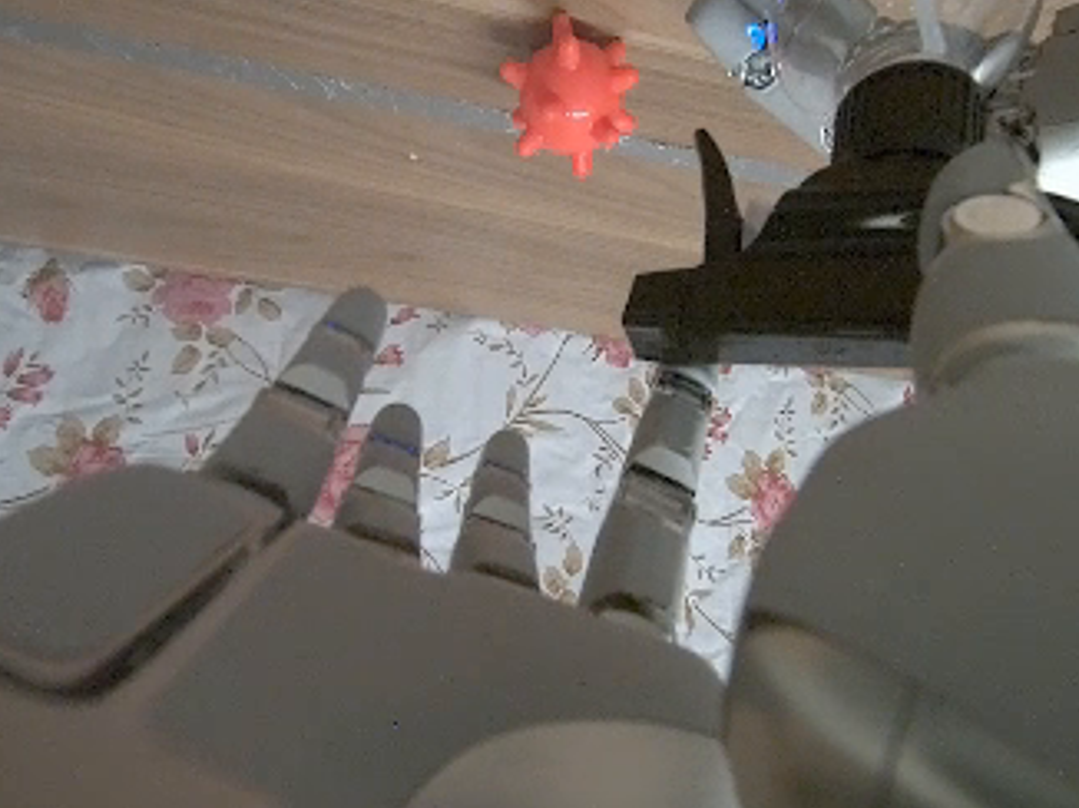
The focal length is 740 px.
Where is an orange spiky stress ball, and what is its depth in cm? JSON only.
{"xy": [577, 77], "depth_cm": 33.8}
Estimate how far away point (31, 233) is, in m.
0.560
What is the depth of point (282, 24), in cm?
36.5
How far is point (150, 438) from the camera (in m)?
0.590
